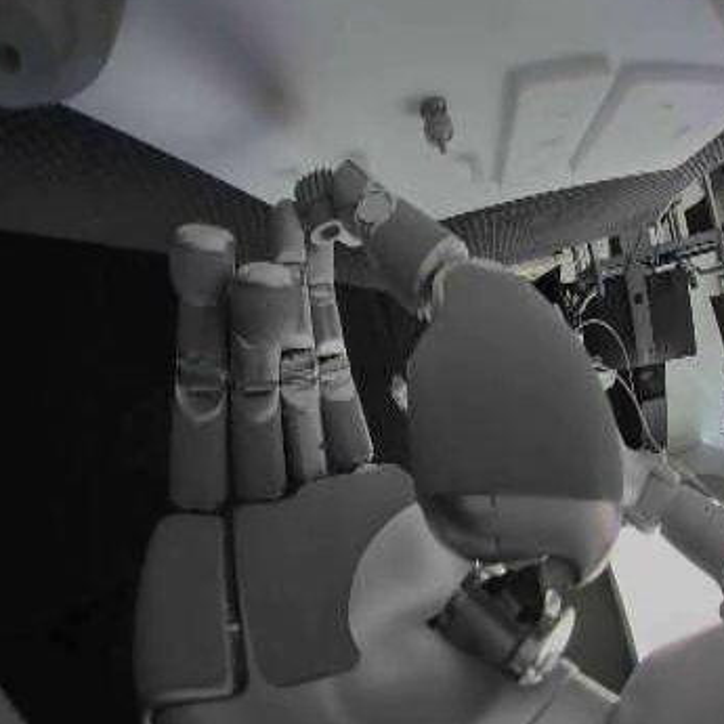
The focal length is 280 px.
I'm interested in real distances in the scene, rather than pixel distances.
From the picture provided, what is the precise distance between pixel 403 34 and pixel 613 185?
301 mm

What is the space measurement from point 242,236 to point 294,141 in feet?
0.418

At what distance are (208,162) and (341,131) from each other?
0.071 m

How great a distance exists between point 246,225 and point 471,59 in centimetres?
19.0

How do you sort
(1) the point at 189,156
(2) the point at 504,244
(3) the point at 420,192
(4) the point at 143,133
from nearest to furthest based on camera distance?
(4) the point at 143,133, (1) the point at 189,156, (3) the point at 420,192, (2) the point at 504,244

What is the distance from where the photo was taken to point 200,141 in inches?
4.08

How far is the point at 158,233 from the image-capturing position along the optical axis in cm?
18.2

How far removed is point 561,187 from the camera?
0.679 feet

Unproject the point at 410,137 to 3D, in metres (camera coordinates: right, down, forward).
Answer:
(0.026, -0.098, 0.133)

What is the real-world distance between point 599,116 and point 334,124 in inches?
6.04

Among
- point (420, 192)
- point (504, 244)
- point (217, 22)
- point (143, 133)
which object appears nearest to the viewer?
point (217, 22)

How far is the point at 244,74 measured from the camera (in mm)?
77

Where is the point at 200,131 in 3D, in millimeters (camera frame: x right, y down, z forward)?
(-75, -80, 98)

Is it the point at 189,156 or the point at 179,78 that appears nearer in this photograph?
the point at 179,78

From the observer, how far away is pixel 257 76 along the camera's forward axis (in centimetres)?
8.0

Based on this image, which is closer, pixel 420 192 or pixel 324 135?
pixel 324 135

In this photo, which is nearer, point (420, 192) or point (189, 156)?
point (189, 156)

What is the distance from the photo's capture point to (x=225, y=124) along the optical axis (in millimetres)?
99

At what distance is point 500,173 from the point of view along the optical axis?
172 millimetres

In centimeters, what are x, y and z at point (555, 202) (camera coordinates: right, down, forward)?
(21.9, -13.7, 24.9)

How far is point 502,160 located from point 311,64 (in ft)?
0.460

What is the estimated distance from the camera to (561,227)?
1.129 ft

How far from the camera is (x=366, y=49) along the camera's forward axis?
0.076 meters
